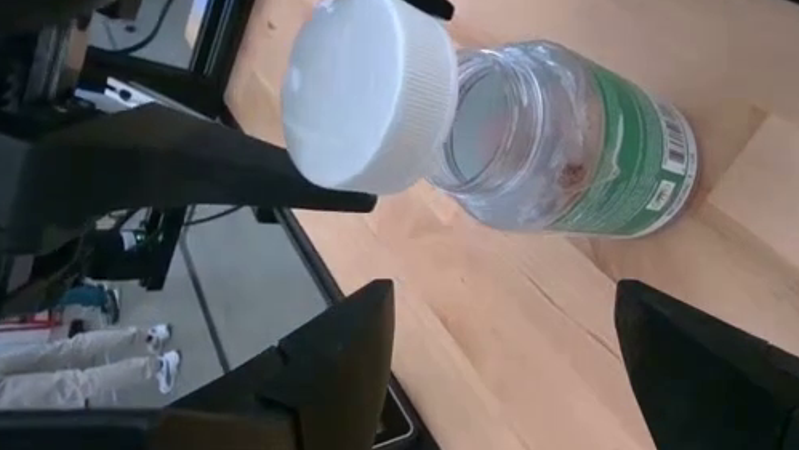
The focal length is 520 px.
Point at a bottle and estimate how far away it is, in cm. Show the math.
Position in the image: (524, 128)
Endpoints: (470, 211), (510, 45)
Apparent size = √((510 - 470)² + (211 - 45)²) = 171 px
Real size ≈ 5.0 cm
Distance from the camera = focal length × real size / apparent size = 520 × 5.0 / 171 = 15.2 cm
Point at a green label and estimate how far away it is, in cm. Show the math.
Position in the image: (631, 200)
Endpoints: (614, 235), (649, 97)
Apparent size = √((649 - 614)² + (235 - 97)²) = 142 px
Real size ≈ 5.0 cm
Distance from the camera = focal length × real size / apparent size = 520 × 5.0 / 142 = 18.3 cm
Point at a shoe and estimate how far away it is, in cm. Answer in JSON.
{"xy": [172, 357], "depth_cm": 287.2}
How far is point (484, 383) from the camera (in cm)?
28.3
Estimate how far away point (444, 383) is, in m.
0.304
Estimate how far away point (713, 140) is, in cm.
20.8
